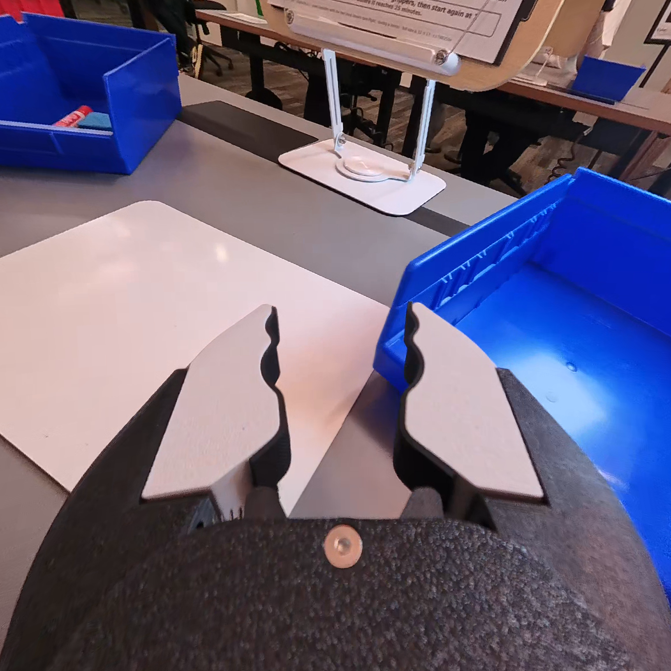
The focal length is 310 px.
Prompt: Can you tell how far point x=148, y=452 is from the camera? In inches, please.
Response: 2.8 in

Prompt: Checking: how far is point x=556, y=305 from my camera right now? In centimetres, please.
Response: 31.3 cm

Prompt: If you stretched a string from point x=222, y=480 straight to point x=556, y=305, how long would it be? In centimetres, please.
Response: 35.7 cm

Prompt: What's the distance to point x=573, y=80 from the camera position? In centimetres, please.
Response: 126.5 cm

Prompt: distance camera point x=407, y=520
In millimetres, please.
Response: 53 mm

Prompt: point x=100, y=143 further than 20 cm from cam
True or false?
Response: true

